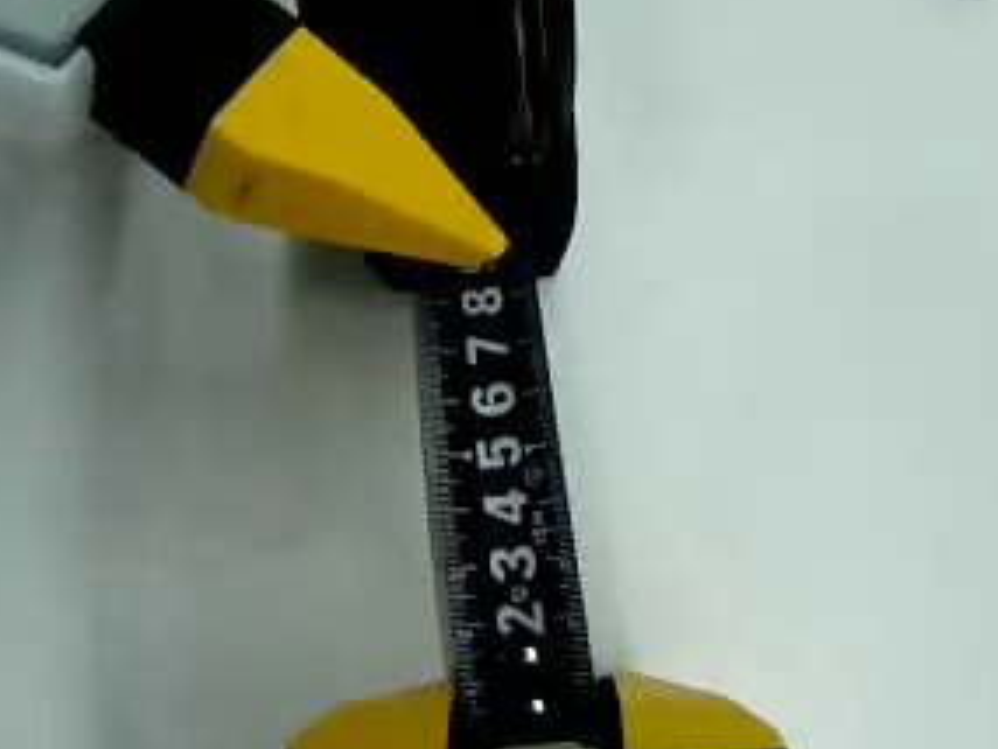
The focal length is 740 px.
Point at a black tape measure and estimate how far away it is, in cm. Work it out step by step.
Position in the image: (506, 554)
Opposite edges: (433, 516), (565, 500)
Size in the image = sqrt((565 - 433)^2 + (516 - 500)^2) = 133 px
Real size: about 2.3 cm
Depth = focal length * real size / size in the image = 740 * 2.3 / 133 = 12.8 cm
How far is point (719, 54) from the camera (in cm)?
17.8
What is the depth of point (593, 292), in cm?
15.4
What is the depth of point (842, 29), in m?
0.182
